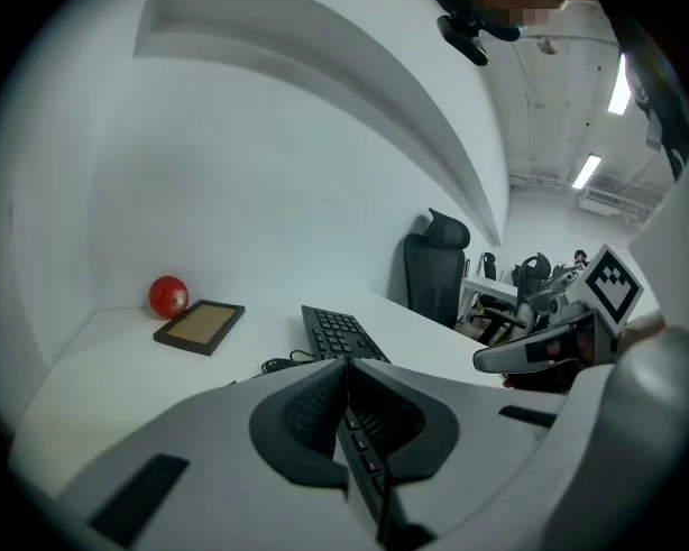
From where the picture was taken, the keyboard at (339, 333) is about 285 mm away.
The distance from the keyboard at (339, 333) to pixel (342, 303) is 220 mm.
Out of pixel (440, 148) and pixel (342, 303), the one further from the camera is pixel (440, 148).
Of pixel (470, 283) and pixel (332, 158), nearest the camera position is pixel (332, 158).
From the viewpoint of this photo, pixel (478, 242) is 1927 mm away.
